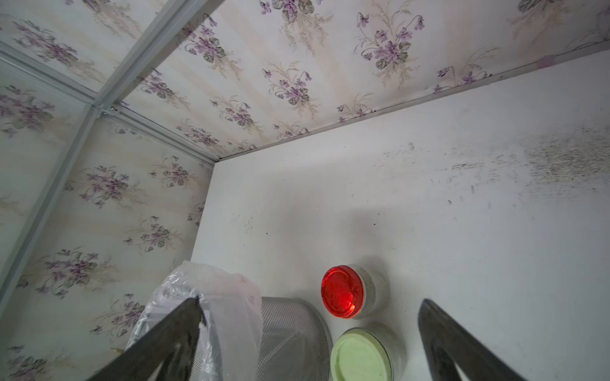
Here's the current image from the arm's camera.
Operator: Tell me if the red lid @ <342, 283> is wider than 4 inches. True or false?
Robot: False.
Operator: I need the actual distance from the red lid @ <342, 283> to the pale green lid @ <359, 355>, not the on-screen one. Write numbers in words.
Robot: Four inches.
